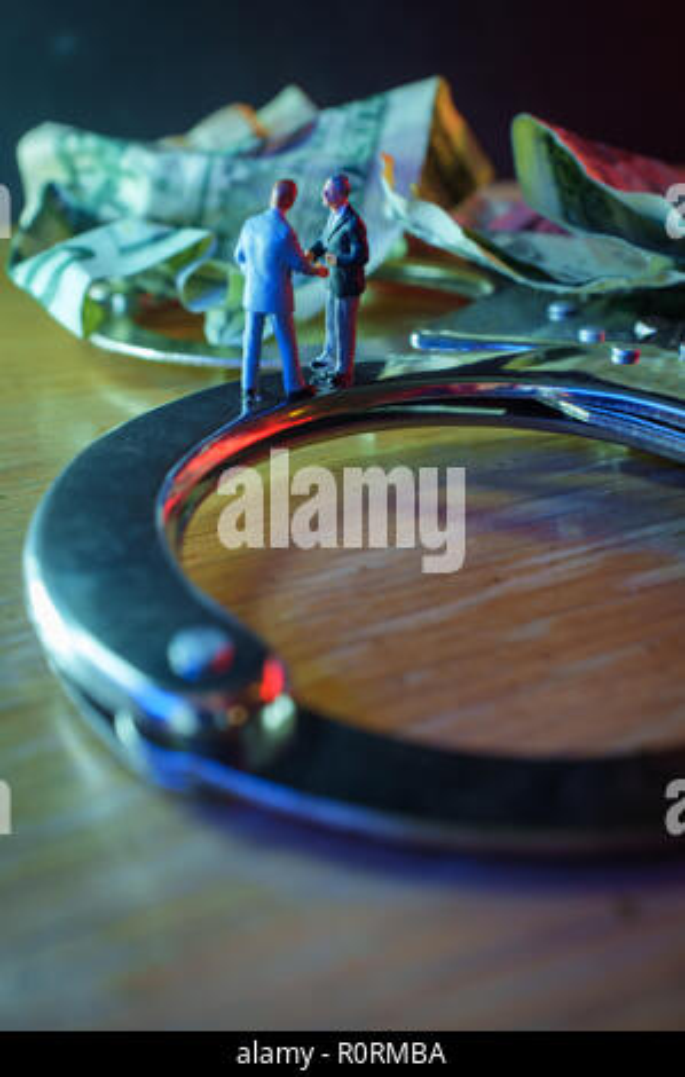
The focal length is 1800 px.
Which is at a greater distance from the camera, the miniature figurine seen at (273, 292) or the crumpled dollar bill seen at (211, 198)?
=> crumpled dollar bill
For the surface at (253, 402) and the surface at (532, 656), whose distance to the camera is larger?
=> surface at (253, 402)
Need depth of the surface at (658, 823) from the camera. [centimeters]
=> 12.8
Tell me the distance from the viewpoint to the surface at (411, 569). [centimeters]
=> 15.9
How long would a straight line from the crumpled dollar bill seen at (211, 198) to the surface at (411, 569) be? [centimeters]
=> 9.7
